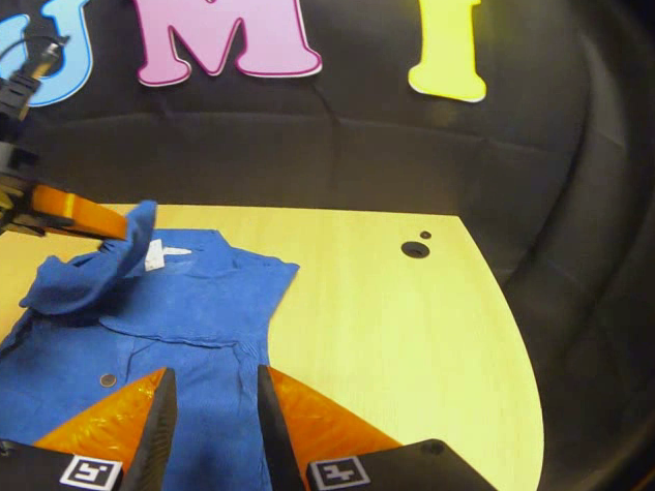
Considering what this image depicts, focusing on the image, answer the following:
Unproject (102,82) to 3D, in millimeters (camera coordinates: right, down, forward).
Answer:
(-440, -407, 502)

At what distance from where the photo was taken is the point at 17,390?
230 millimetres

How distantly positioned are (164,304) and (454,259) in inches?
19.93

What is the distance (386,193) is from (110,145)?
2.094 ft

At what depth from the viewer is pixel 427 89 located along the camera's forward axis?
55.5 centimetres

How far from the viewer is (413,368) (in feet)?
1.235

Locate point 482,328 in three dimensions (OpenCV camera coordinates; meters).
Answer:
(0.240, 0.132, 0.443)

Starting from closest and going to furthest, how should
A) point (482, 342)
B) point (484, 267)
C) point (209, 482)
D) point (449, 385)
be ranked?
point (209, 482), point (449, 385), point (482, 342), point (484, 267)

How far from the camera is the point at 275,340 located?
40.1cm

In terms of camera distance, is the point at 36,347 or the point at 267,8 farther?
the point at 267,8

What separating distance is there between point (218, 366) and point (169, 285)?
20.3cm

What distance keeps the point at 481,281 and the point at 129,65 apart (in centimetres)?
80.9

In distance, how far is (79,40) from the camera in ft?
1.370

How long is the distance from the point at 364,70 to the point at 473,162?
310mm

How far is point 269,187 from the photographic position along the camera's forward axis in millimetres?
703

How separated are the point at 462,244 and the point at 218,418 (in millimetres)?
559

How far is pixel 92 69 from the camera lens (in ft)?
1.562

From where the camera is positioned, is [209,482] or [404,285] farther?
[404,285]

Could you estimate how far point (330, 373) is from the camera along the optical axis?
1.192 feet

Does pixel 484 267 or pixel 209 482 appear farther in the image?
pixel 484 267

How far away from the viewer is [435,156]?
64.9cm

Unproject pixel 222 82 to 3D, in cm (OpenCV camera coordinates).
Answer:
(-17.4, -35.5, 53.8)

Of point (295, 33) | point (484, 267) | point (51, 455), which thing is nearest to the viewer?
point (51, 455)
